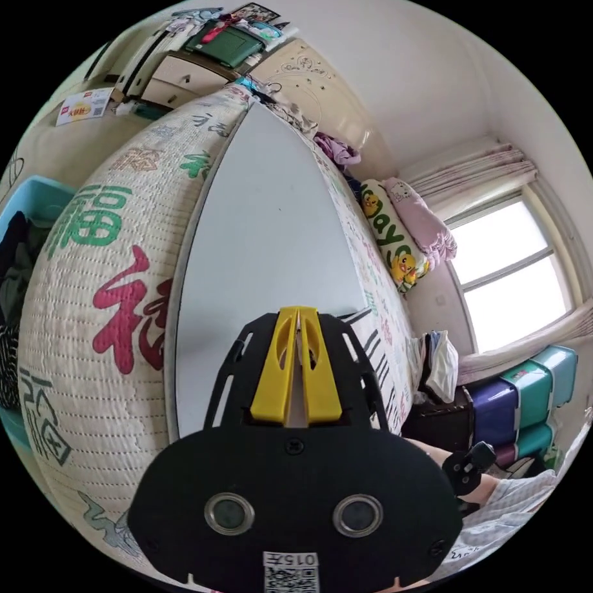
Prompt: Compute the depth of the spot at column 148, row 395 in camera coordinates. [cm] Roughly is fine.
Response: About 10 cm.

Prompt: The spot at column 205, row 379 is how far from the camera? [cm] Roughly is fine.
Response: It's roughly 13 cm from the lens.

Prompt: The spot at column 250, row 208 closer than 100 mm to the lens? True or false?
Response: False.

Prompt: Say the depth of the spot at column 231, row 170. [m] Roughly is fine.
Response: 0.26 m, roughly.

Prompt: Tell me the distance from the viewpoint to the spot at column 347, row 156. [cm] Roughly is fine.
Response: About 140 cm from the camera.

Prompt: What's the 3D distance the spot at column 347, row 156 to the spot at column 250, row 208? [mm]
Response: That's roughly 1743 mm.

